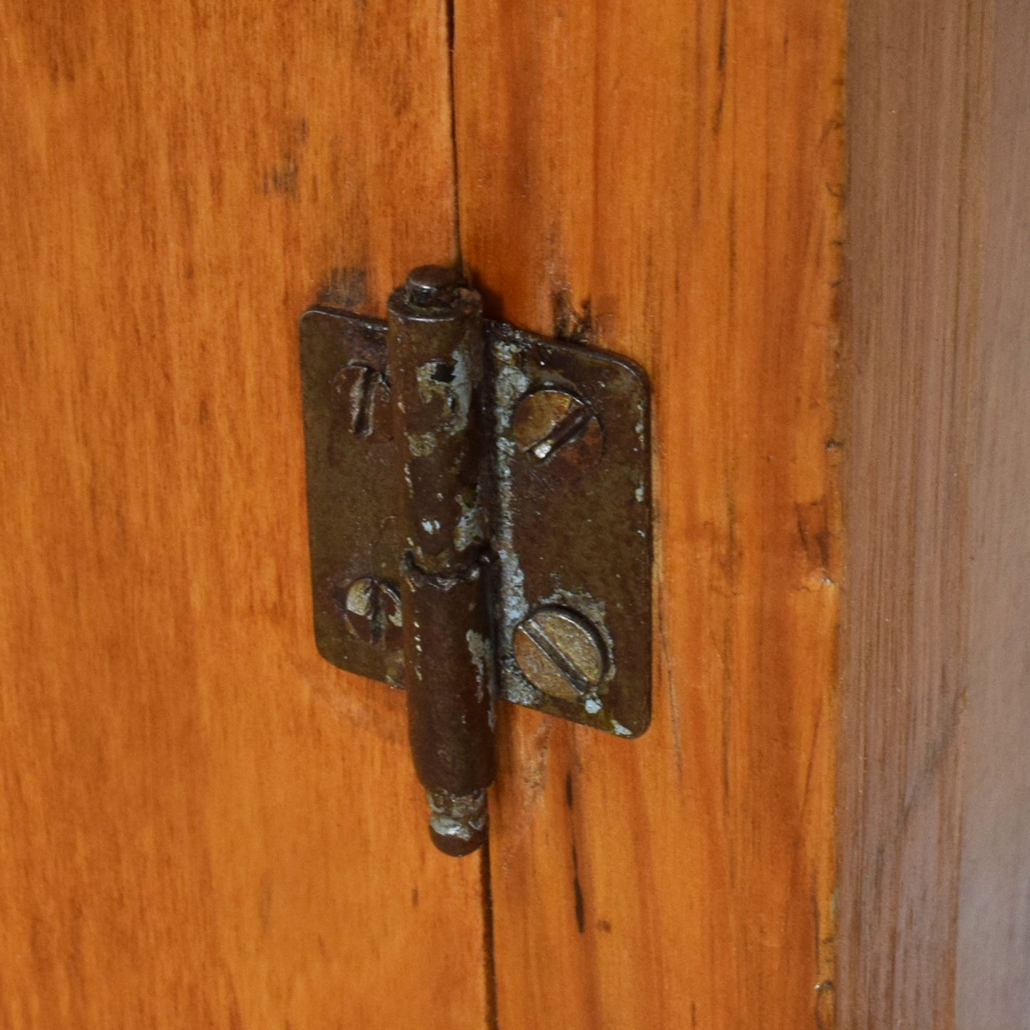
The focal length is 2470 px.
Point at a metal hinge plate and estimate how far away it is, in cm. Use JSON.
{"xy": [527, 506], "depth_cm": 28.5}
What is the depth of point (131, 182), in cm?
30.7
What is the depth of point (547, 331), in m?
0.277
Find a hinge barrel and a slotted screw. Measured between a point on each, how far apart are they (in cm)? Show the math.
Hinge barrel: at (444, 548), depth ≈ 28.3 cm
Slotted screw: at (559, 653), depth ≈ 28.9 cm
Difference across the image ≈ 1.8 cm
Depth difference = 28.9 - 28.3 = 0.6 cm
Straight-line distance = √(difference across the image² + depth difference²) = √(1.8² + 0.6²) = 1.9 cm
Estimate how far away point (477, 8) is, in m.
0.271
